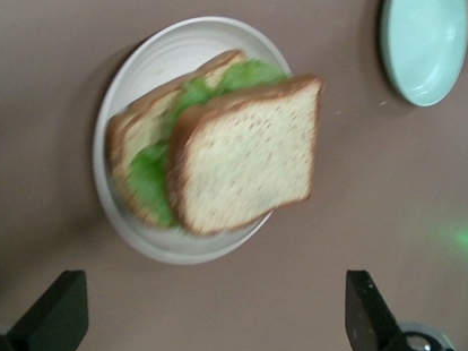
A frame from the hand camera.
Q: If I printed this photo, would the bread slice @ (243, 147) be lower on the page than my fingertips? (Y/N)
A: N
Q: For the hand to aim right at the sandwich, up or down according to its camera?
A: up
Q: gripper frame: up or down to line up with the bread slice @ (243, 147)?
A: up
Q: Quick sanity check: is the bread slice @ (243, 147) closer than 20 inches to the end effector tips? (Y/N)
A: Y
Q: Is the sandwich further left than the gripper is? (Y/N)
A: Y
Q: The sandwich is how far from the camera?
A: 12.1 inches
